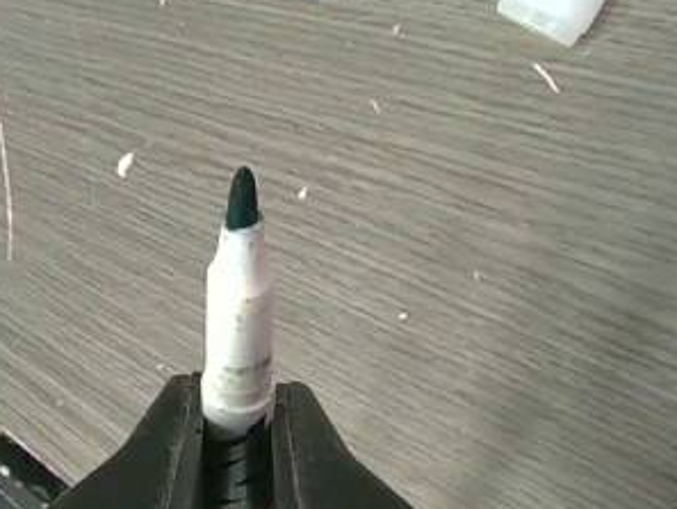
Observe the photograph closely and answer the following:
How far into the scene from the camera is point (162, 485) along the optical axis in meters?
0.093

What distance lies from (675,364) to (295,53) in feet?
0.457

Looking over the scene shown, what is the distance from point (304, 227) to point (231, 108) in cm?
5.0

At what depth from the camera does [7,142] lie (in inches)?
13.87

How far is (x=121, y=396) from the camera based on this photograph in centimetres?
30.2

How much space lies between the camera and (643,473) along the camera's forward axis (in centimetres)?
20.5

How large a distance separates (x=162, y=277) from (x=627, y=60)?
0.158 meters

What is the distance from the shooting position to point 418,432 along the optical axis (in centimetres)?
23.7

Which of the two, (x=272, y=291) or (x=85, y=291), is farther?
(x=85, y=291)

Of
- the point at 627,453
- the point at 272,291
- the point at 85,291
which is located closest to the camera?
the point at 272,291

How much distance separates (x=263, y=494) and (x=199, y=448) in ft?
0.064

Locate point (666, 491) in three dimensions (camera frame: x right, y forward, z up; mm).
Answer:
(72, 202, -52)

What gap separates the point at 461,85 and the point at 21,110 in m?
0.193

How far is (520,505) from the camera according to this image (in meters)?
0.220

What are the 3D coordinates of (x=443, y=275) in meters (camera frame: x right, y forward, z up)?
(0.027, 0.238, -0.006)

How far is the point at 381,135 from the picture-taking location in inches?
9.93

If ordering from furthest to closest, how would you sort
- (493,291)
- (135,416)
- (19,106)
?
(19,106)
(135,416)
(493,291)

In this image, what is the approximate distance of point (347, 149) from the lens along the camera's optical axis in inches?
10.17

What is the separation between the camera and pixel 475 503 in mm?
227

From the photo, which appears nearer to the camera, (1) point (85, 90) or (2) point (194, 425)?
(2) point (194, 425)

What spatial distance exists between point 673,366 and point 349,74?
0.118 m

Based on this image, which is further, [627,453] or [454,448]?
[454,448]

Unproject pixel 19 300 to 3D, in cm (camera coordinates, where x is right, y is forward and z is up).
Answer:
(-12.4, 33.9, -1.8)
